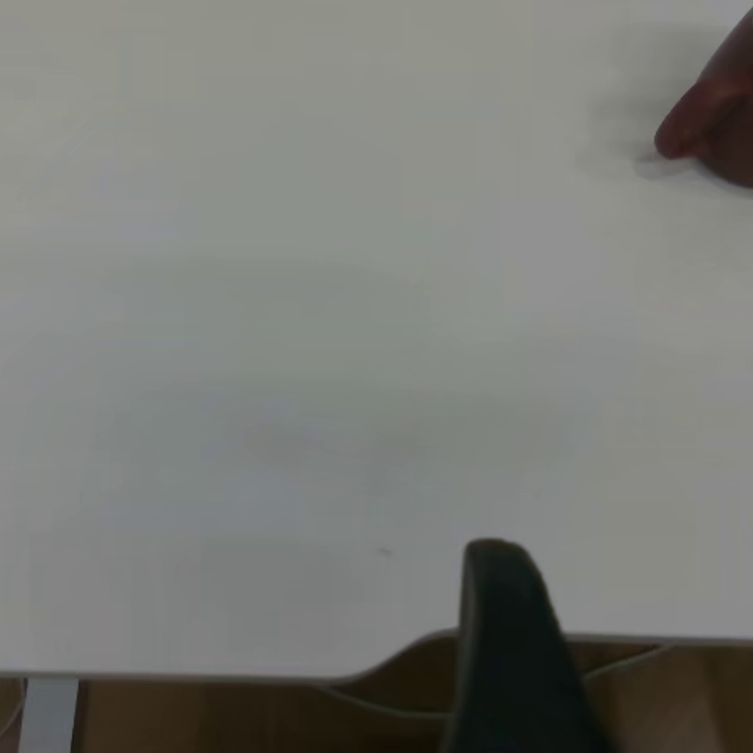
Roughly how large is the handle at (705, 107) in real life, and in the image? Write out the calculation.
Actual span ~ 6.0 cm
Edges: (667, 157), (732, 74)
Span in the image = sqrt((732 - 667)**2 + (157 - 74)**2) = 105 px
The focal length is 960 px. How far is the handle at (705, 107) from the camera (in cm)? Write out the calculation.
Depth = focal length * actual span / span in the image = 960 * 6.0 / 105 = 54.9 cm
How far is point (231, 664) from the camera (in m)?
0.452
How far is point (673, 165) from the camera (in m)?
0.603
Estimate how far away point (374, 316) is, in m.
0.540
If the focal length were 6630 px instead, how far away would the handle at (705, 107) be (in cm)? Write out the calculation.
Depth = focal length * actual span / span in the image = 6630 * 6.0 / 105 = 378.9 cm
